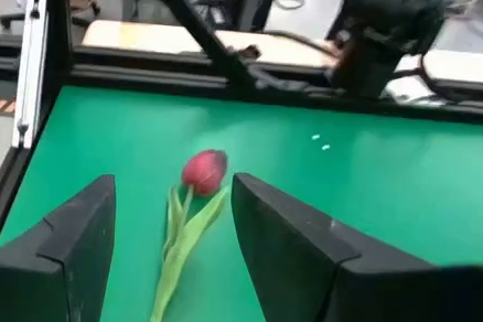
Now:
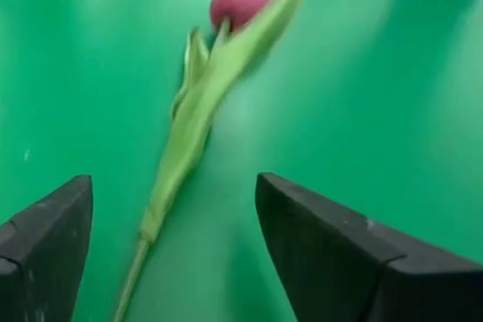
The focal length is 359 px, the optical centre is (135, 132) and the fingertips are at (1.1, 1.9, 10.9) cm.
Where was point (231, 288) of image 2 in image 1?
out of view
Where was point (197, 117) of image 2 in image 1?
[178, 262]
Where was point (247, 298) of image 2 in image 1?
out of view
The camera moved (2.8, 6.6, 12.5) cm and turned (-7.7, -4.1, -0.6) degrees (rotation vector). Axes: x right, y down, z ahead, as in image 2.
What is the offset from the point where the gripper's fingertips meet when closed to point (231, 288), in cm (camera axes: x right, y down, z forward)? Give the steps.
In image 1: out of view, so can't triangulate
Depth ~ 10.9 cm
Right of the camera = (x - centre x) * depth / focal length = (231 - 135) * 10.9 / 359 = 2.9 cm
Down from the camera = (y - centre y) * depth / focal length = (288 - 132) * 10.9 / 359 = 4.7 cm
Offset = (right, down, depth) - fingertips = (2.9, 4.7, 10.9) - (1.1, 1.9, 10.9) = (1.8, 2.8, 0.0) cm
Between the fingers? no
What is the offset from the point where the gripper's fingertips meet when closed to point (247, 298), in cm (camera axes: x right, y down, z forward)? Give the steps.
In image 1: out of view, so can't triangulate
Depth ~ 10.7 cm
Right of the camera = (x - centre x) * depth / focal length = (247 - 135) * 10.7 / 359 = 3.3 cm
Down from the camera = (y - centre y) * depth / focal length = (298 - 132) * 10.7 / 359 = 4.9 cm
Offset = (right, down, depth) - fingertips = (3.3, 4.9, 10.7) - (1.1, 1.9, 10.9) = (2.2, 3.0, -0.2) cm
Between the fingers? no
